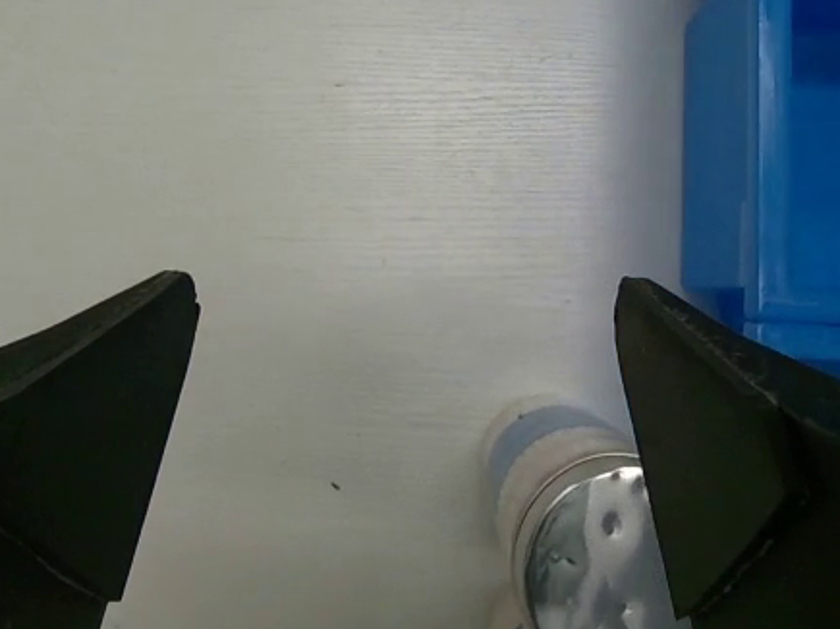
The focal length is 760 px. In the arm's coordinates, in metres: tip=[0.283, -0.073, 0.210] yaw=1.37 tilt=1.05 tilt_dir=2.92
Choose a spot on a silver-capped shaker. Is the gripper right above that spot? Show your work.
Silver-capped shaker: pixel (589, 568)
Spot straight below the gripper: (403, 314)
Gap right in the picture ~ 0.047 m
Gap up in the picture ~ -0.067 m
Picture right, in the arm's axes = (cos(yaw), sin(yaw)) = (cos(1.37), sin(1.37)) = (0.199, 0.980)
Picture up, in the arm's axes = (-sin(yaw), cos(yaw)) = (-0.980, 0.199)
Move = gap right * picture right + gap up * picture up = 0.047 * (0.199, 0.980) + (-0.067) * (-0.980, 0.199) = (0.075, 0.033) m
Goal = tip + move = (0.283, -0.073) + (0.075, 0.033) = (0.358, -0.040) m
Distance to move = sqrt(0.075**2 + 0.033**2) = 0.082 m
Lined up (within 0.02 m)? 0.082 >= 0.02, so no
